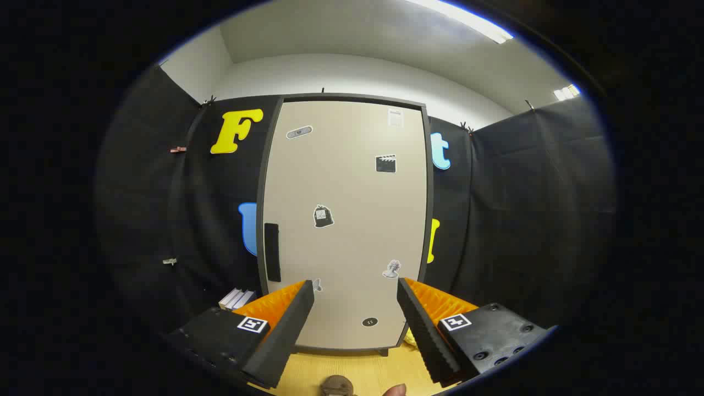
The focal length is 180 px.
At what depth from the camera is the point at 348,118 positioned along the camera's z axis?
360mm

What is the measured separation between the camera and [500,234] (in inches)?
29.99

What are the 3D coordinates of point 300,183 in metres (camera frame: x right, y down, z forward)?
(-0.116, -0.050, 0.352)

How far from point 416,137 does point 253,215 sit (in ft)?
2.283

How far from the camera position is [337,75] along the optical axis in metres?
0.932

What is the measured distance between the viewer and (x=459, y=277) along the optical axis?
0.946m

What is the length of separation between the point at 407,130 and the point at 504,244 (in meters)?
0.889

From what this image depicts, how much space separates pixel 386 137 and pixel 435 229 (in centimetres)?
76.2

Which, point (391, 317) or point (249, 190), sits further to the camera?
point (249, 190)

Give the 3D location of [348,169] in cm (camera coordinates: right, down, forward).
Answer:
(-1.8, -8.2, 35.8)

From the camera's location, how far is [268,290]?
339mm

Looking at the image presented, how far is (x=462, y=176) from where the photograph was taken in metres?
0.970

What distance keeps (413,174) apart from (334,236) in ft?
0.724

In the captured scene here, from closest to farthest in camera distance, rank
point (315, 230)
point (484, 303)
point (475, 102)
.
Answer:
point (315, 230), point (484, 303), point (475, 102)

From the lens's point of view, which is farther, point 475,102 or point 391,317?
point 475,102

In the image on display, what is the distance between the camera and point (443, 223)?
37.44 inches

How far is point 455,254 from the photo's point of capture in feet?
3.188

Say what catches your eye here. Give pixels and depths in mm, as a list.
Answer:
- dark vertical handle (272, 252): 340 mm
